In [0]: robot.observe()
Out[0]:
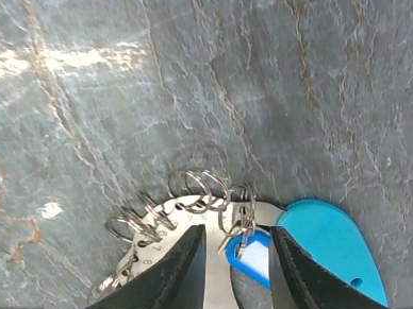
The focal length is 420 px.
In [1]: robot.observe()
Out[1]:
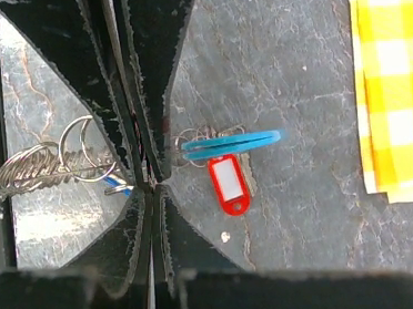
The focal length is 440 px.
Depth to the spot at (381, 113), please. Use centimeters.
32.2 cm

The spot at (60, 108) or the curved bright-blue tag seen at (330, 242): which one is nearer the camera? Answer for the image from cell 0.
the spot at (60, 108)

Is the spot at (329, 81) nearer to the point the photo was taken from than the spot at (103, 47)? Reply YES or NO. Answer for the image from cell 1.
NO

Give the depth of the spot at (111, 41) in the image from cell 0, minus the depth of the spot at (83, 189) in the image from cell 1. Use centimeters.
-14.8 cm

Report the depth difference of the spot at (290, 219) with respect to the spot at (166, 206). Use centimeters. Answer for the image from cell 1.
20.1 cm

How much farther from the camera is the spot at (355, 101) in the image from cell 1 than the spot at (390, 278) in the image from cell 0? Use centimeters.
12.1 cm

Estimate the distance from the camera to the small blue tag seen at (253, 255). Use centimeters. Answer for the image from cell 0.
18.9 cm

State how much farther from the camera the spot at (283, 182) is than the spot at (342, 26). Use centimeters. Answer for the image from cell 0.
3.0 cm

